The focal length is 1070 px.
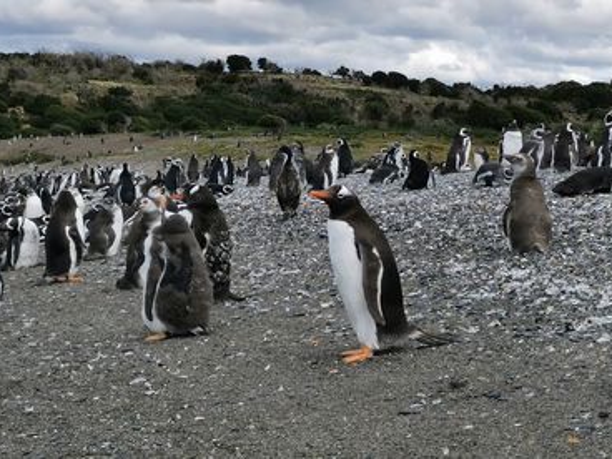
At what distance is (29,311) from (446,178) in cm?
1325

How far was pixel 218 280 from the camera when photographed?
1083 centimetres

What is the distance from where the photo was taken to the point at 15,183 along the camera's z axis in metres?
30.7

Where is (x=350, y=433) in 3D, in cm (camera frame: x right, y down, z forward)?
(26, 120, 626)

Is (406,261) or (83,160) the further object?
(83,160)

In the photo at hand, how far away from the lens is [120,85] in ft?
240

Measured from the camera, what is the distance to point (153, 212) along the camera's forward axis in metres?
12.3

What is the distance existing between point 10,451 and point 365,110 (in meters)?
55.7

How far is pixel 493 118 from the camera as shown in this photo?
5291 centimetres

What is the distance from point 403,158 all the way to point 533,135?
4.71 meters

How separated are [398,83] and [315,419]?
2839 inches

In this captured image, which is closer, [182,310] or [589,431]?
[589,431]

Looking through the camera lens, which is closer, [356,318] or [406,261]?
[356,318]

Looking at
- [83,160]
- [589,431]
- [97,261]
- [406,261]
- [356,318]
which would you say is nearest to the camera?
[589,431]

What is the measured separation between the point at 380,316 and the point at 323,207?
10.8 metres

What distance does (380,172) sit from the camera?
2317 centimetres

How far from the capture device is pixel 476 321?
29.1 feet

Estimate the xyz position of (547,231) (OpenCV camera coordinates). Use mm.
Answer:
(2583, 27, 11287)

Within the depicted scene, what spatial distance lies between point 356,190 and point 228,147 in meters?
19.1

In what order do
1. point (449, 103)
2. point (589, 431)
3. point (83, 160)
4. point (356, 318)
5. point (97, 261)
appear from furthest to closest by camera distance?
point (449, 103) > point (83, 160) > point (97, 261) > point (356, 318) > point (589, 431)

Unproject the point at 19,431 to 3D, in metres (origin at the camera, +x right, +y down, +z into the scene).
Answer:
(-1.85, 1.31, 6.97)

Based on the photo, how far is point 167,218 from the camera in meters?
9.42

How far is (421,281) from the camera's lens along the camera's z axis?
10.9 metres
